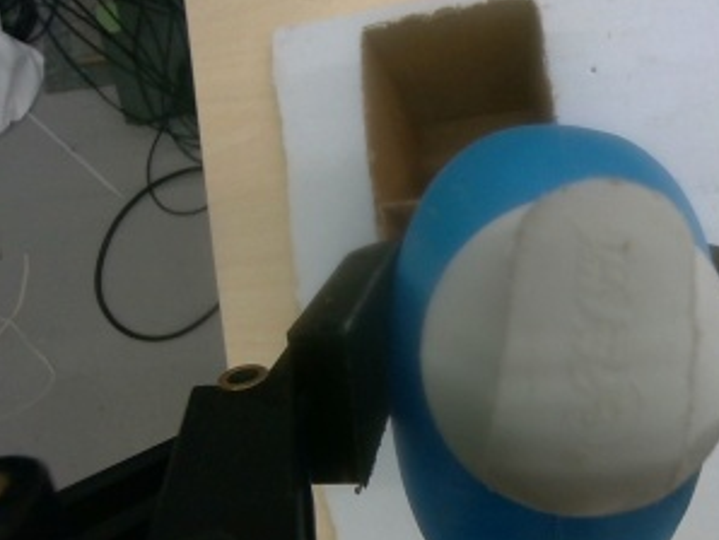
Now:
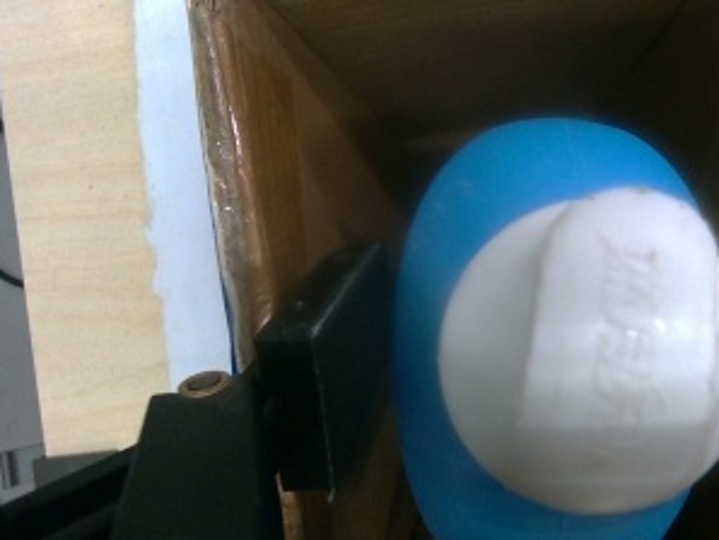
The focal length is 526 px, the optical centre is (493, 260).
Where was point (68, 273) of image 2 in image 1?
[248, 317]
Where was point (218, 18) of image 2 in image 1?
[382, 229]
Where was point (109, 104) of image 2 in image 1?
[271, 220]
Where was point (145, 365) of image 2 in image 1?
hidden
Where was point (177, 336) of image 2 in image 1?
hidden
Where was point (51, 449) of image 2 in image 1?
hidden
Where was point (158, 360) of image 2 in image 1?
hidden
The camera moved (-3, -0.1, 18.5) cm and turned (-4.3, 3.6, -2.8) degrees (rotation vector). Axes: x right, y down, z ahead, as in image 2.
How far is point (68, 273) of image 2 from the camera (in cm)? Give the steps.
Same point in image 1: (248, 317)
Lens distortion: small
Without the rotation = (248, 317) rotated by (4.3, -3.6, 2.8) degrees = (206, 265)
Parallax in x = 206 - 68 = 138 px
Pixels from centre = 206 - 493 = -287 px
Depth = (focal length * move right - pixels from centre * move ahead) / parallax = (526 * (-3) - (-287) * 18.5) / 138 = (-1578 - (-5309.5)) / 138 = 3731.5 / 138 = 27.0 cm
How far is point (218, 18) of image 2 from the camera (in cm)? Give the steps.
Same point in image 1: (382, 229)
Lens distortion: small
Without the rotation = (382, 229) rotated by (4.3, -3.6, 2.8) degrees = (349, 182)
Parallax in y = 182 - 18 = 164 px
Pixels from centre = 182 - 260 = -78 px
Depth = (focal length * move down - pixels from centre * move ahead) / parallax = (526 * (-0.1) - (-78) * 18.5) / 164 = (-52.6 - (-1443)) / 164 = 1390.4 / 164 = 8.5 cm
